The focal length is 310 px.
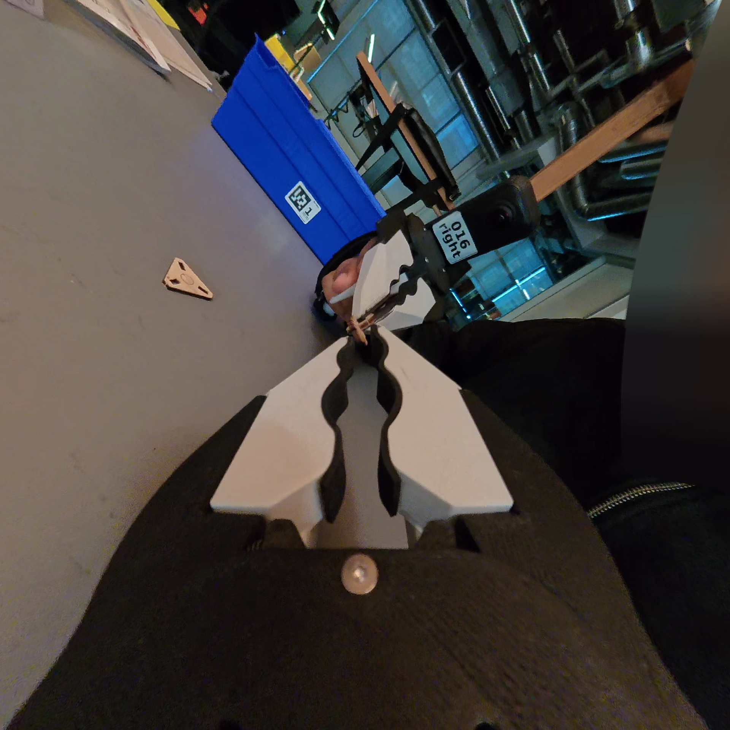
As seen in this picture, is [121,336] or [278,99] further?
[278,99]

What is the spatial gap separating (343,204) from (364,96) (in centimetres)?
163.2

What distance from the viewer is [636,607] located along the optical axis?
0.555 ft

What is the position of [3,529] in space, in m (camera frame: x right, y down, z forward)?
(-0.092, 0.042, 0.078)

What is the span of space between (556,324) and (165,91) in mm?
484

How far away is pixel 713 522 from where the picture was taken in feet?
0.589

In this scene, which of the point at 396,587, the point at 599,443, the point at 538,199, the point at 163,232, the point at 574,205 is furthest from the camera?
the point at 574,205

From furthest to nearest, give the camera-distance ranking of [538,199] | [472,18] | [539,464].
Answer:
1. [472,18]
2. [538,199]
3. [539,464]

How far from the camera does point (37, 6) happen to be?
203 millimetres

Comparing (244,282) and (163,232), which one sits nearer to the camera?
(163,232)

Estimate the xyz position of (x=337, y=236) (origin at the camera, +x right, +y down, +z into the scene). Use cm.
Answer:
(-3.7, -17.1, 40.8)

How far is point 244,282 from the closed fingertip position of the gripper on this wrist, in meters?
0.135

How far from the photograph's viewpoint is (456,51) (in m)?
4.699

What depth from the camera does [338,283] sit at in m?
0.216

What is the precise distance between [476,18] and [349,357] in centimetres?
576.6

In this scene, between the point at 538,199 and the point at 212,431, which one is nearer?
the point at 212,431

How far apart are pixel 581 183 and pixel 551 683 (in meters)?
4.449

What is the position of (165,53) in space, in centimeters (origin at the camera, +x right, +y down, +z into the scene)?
(-24.0, -37.4, 36.8)

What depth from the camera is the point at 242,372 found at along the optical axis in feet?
0.592

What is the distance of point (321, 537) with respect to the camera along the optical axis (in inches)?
6.36

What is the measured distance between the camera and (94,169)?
17.2 cm

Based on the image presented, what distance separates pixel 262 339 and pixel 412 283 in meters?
0.115

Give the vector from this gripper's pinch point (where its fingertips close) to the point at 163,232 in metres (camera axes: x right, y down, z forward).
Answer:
(-0.126, -0.068, 0.038)

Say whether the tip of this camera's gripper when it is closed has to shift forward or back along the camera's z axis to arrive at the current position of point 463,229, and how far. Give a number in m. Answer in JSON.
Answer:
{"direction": "forward", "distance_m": 0.108}

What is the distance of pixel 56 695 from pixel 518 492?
0.081 metres

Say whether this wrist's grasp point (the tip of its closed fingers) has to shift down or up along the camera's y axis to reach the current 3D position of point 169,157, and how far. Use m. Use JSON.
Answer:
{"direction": "up", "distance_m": 0.153}

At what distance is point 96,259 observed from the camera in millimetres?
142
